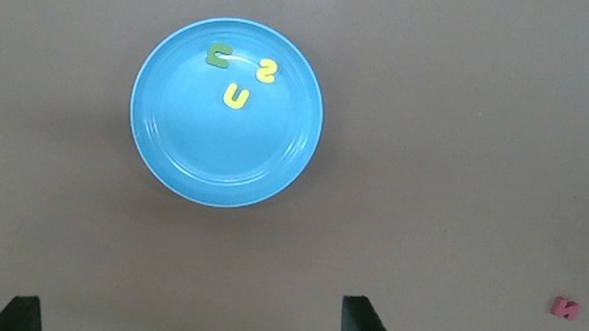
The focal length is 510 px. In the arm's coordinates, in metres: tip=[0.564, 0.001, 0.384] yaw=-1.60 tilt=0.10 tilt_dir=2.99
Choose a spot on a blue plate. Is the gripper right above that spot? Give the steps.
Blue plate: pixel (225, 100)
Going straight down, the gripper lands at: (220, 103)
Error right in the image ≈ 0.006 m
Error up in the image ≈ 0.003 m
Image right, in the arm's axes = (cos(yaw), sin(yaw)) = (cos(-1.60), sin(-1.60)) = (-0.029, -1.000)
Image up, in the arm's axes = (-sin(yaw), cos(yaw)) = (1.000, -0.029)
Move = error right · image right + error up · image up = 0.006 · (-0.029, -1.000) + 0.003 · (1.000, -0.029) = (0.003, -0.006) m
Goal = tip + move = (0.564, 0.001) + (0.003, -0.006) = (0.567, -0.005) m
Length of the move = √(0.003² + (-0.006)²) = 0.007 m
Lined up (within 0.02 m)? 0.007 < 0.02, so yes
